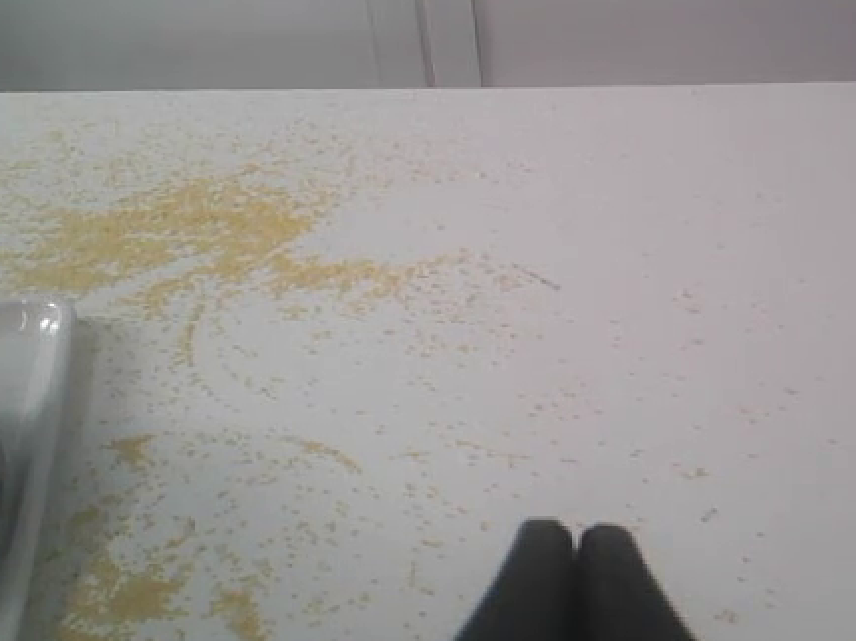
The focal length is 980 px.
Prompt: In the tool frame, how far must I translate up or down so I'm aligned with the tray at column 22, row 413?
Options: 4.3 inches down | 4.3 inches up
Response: 4.3 inches down

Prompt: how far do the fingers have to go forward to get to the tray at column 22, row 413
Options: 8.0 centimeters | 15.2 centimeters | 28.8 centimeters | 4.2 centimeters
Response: 28.8 centimeters

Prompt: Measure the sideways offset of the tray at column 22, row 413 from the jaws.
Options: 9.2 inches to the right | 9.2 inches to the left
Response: 9.2 inches to the left

